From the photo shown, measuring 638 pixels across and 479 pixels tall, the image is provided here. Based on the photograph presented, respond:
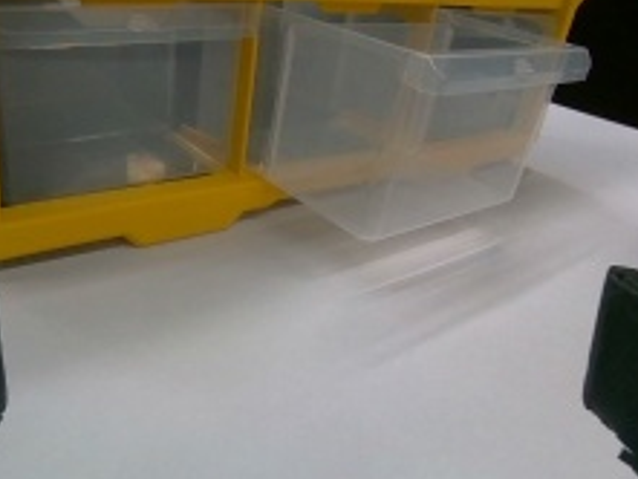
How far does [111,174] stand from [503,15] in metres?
0.258

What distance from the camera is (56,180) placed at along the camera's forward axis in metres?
0.259

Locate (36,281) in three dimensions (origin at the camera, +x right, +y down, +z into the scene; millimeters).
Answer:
(-117, 17, 246)

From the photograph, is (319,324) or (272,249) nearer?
(319,324)

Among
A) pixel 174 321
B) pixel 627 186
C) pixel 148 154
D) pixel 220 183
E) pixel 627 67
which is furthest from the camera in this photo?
pixel 627 67

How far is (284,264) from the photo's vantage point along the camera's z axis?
0.296m

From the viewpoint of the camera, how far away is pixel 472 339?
270mm

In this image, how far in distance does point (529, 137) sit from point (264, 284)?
15.7cm

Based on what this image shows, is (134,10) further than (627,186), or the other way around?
(627,186)

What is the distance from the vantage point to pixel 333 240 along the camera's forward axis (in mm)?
327

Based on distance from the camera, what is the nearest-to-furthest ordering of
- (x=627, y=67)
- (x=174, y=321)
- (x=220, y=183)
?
(x=174, y=321) → (x=220, y=183) → (x=627, y=67)

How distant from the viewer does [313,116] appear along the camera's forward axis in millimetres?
283

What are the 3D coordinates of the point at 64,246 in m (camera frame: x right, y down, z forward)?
(-0.116, 0.003, 0.273)

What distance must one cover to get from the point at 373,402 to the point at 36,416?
0.371 feet

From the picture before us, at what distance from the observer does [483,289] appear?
0.309 m

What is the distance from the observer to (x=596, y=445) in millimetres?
226

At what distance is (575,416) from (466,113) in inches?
5.09

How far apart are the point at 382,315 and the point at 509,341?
53 millimetres

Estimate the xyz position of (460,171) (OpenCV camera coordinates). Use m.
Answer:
(0.064, -0.031, 0.303)

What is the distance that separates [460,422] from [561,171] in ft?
1.035

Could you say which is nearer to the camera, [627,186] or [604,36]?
[627,186]

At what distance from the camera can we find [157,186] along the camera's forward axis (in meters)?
0.290

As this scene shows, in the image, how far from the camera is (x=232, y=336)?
0.239m
